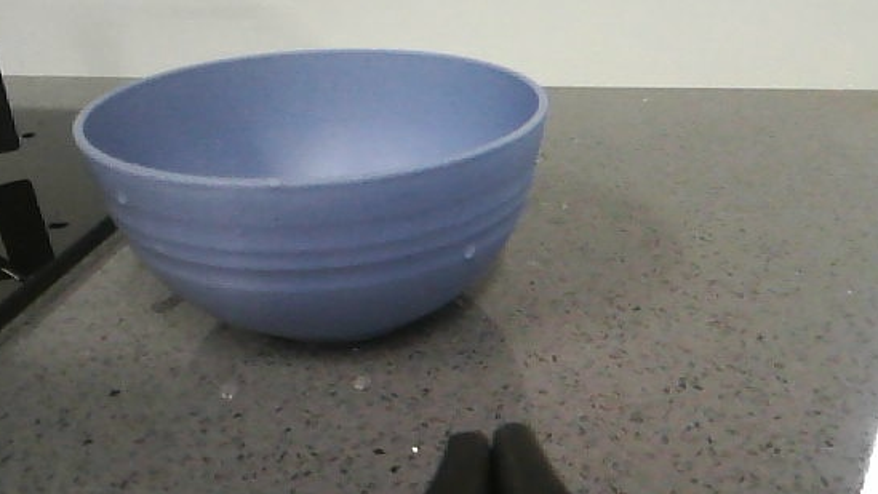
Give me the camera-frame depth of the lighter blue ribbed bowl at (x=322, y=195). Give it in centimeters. 19.8
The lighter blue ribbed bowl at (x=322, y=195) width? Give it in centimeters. 12.0
